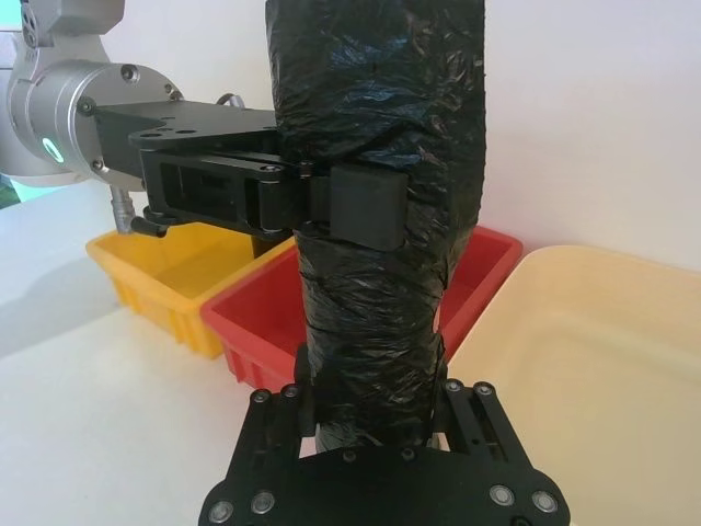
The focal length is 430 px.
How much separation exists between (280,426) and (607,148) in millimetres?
328

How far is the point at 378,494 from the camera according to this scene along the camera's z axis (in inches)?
3.99

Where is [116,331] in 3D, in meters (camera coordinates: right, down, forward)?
(-0.232, 0.067, 0.422)

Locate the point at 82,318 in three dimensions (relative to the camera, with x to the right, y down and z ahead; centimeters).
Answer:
(-27.8, 5.7, 44.0)

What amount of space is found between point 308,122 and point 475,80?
4.1 centimetres

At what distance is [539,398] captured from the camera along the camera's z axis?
0.337 meters

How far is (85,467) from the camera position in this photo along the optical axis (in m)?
0.312

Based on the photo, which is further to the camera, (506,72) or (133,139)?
(506,72)

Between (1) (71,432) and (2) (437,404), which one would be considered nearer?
(2) (437,404)

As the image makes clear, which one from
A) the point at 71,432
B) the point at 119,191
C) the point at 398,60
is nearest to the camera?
the point at 398,60

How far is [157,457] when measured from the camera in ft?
1.031

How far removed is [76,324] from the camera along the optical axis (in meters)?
0.433

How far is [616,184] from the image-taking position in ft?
1.116

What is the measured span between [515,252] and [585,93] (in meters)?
0.139

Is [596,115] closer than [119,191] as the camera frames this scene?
No

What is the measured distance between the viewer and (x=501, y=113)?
37.0 centimetres

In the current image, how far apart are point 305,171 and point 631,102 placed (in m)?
0.301

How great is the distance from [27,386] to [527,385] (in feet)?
1.402

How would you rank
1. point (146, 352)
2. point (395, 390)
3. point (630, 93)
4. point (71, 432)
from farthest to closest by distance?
point (146, 352), point (71, 432), point (630, 93), point (395, 390)

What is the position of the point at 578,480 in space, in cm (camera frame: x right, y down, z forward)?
(15.2, 14.5, 28.6)

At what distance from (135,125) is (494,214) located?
343 millimetres

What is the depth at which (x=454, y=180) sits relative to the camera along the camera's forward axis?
10.7 cm

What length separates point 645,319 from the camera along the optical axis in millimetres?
366
